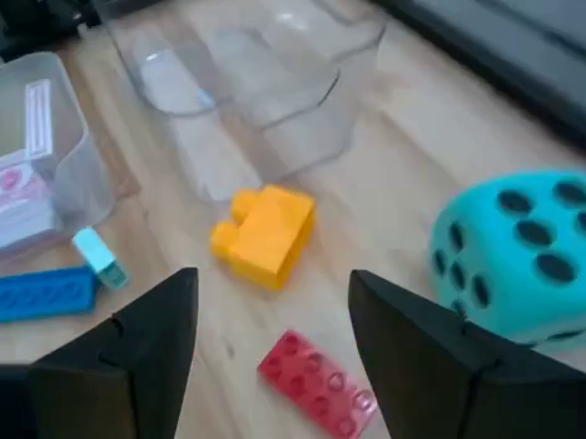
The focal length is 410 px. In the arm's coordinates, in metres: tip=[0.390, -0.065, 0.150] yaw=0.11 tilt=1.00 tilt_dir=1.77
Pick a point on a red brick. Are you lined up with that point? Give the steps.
Red brick: pixel (318, 379)
Where the gripper would land if lowered vertically: (290, 402)
Offset right in the image ≈ 0.017 m
Offset up in the image ≈ 0.010 m
Image right, in the arm's axes = (cos(yaw), sin(yaw)) = (cos(0.11), sin(0.11)) = (0.994, 0.110)
Image up, in the arm's axes = (-sin(yaw), cos(yaw)) = (-0.110, 0.994)
Move = offset right * image right + offset up * image up = 0.017 * (0.994, 0.110) + 0.010 * (-0.110, 0.994) = (0.016, 0.012) m
New position = tip + move = (0.390, -0.065) + (0.016, 0.012) = (0.406, -0.053) m
Distance to move = sqrt(0.016^2 + 0.012^2) = 0.02000 m
Lined up (within 0.02 m)? 0.02000 >= 0.02, so no
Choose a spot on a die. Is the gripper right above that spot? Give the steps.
Die: pixel (519, 257)
Where the gripper would land if lowered vertically: (290, 402)
Offset right in the image ≈ 0.114 m
Offset up in the image ≈ 0.049 m
Image right, in the arm's axes = (cos(yaw), sin(yaw)) = (cos(0.11), sin(0.11)) = (0.994, 0.110)
Image up, in the arm's axes = (-sin(yaw), cos(yaw)) = (-0.110, 0.994)
Move = offset right * image right + offset up * image up = 0.114 * (0.994, 0.110) + 0.049 * (-0.110, 0.994) = (0.108, 0.061) m
New position = tip + move = (0.390, -0.065) + (0.108, 0.061) = (0.498, -0.004) m
Distance to move = sqrt(0.108^2 + 0.061^2) = 0.124 m
Lined up (within 0.02 m)? 0.124 >= 0.02, so no
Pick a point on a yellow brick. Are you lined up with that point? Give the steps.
Yellow brick: pixel (264, 233)
Where the gripper would land if lowered vertically: (290, 402)
Offset right in the image ≈ -0.010 m
Offset up in the image ≈ 0.104 m
Image right, in the arm's axes = (cos(yaw), sin(yaw)) = (cos(0.11), sin(0.11)) = (0.994, 0.110)
Image up, in the arm's axes = (-sin(yaw), cos(yaw)) = (-0.110, 0.994)
Move = offset right * image right + offset up * image up = -0.010 * (0.994, 0.110) + 0.104 * (-0.110, 0.994) = (-0.021, 0.102) m
New position = tip + move = (0.390, -0.065) + (-0.021, 0.102) = (0.369, 0.037) m
Distance to move = sqrt((-0.021)^2 + 0.102^2) = 0.104 m
Lined up (within 0.02 m)? 0.104 >= 0.02, so no
